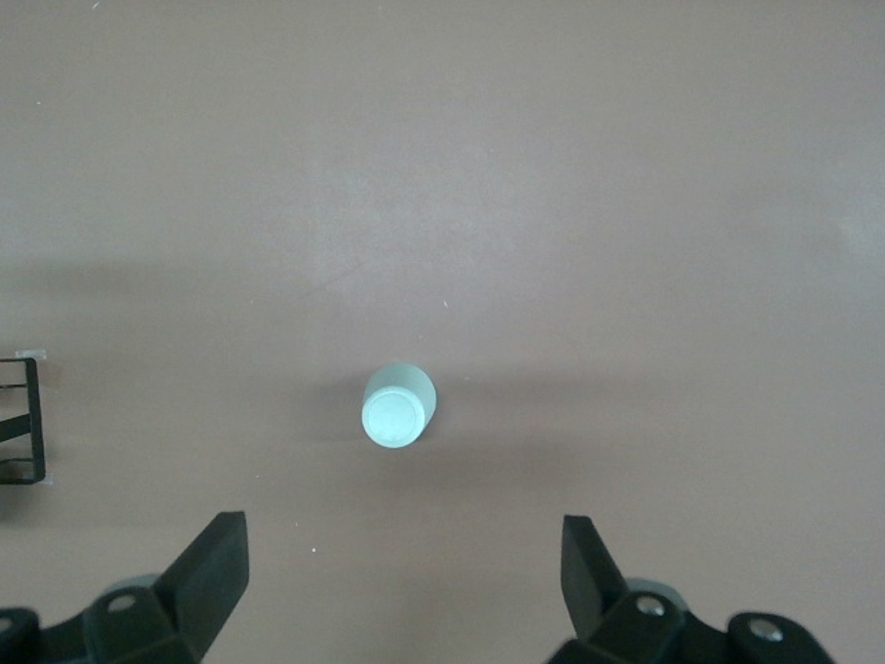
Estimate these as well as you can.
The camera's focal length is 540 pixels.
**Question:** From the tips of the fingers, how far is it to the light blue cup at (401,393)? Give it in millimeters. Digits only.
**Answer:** 310

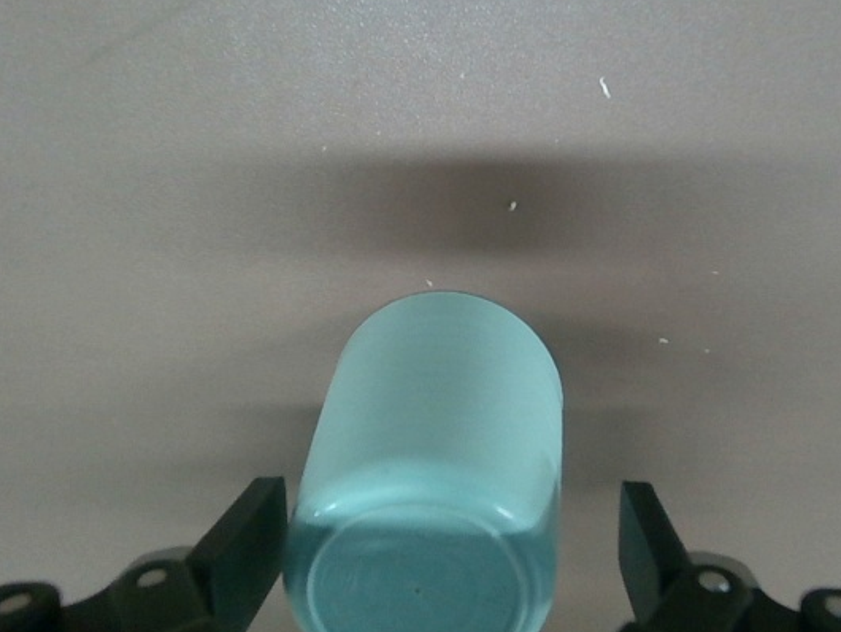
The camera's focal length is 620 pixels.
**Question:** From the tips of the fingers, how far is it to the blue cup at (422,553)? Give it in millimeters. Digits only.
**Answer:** 50

